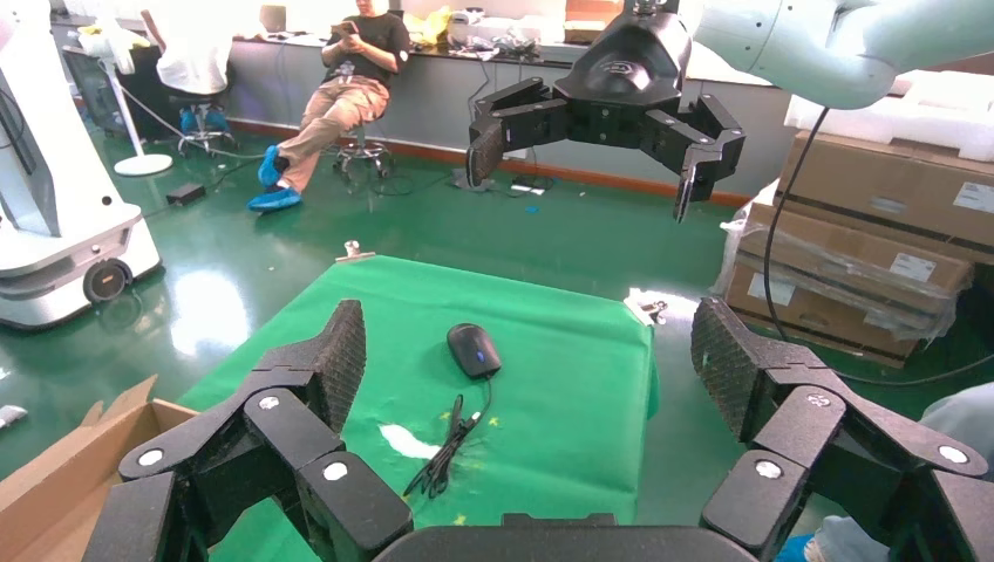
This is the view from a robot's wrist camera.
[request] How wide is the mouse seen at (x=472, y=350) from the gripper's point of view? (Unit: millimetres) Digits only.
[reply] 63
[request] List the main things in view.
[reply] Computer mouse, green cloth, cardboard boxes, robot grippers, seated person, stools
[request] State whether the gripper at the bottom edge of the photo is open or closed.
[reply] The gripper is open, with its fingers spread wide apart.
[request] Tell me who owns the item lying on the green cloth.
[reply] The photo can't show who owns it, so I can't tell.
